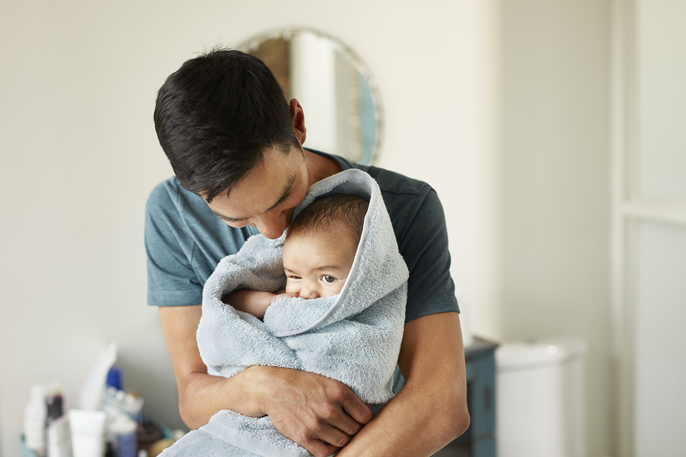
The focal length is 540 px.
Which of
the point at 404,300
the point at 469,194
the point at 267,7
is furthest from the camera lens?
the point at 469,194

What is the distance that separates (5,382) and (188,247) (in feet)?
3.92

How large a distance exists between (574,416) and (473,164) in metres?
1.12

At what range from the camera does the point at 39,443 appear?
5.34 ft

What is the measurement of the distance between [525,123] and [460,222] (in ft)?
1.68

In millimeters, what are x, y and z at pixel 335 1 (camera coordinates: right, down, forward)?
(-27, -861, 2043)

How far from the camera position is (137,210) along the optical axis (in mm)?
1820

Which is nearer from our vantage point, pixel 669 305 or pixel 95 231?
pixel 95 231

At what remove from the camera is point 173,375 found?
6.22 feet

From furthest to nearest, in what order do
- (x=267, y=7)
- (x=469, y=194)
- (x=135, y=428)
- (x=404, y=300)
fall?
(x=469, y=194), (x=267, y=7), (x=135, y=428), (x=404, y=300)

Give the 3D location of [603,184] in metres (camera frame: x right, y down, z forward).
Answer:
(1.20, -0.20, 2.48)

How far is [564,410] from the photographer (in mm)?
2180

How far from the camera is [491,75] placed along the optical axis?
2.24 metres

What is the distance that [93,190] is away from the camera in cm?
175

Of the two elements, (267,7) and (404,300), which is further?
(267,7)

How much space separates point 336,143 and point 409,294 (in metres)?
1.32

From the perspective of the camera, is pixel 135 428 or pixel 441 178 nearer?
pixel 135 428

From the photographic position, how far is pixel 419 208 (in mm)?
918

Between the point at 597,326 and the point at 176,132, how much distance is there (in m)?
2.43

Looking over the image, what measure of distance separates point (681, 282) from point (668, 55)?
3.00ft

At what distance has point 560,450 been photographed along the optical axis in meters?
2.20

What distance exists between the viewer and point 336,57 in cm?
206

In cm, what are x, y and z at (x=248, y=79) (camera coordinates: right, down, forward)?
(-12, -19, 70)
